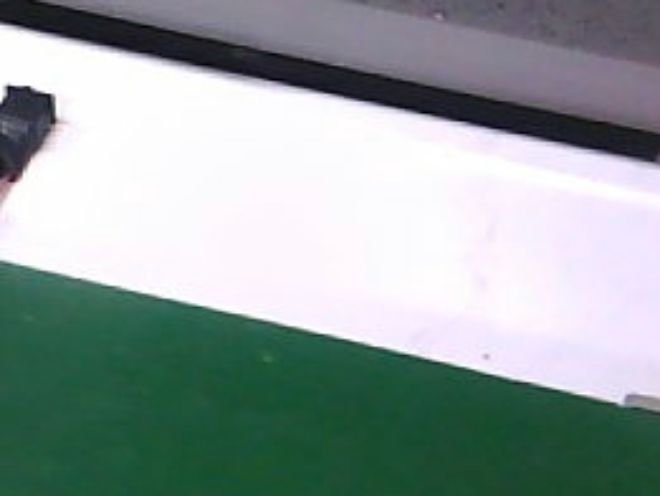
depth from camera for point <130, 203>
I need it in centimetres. 48.3 cm
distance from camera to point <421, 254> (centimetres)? 48.2 cm
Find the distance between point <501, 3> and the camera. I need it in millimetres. 473 mm
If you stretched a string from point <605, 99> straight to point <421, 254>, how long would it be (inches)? 4.1 in
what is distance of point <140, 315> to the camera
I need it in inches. 14.3 in
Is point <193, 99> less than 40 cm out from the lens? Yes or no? No
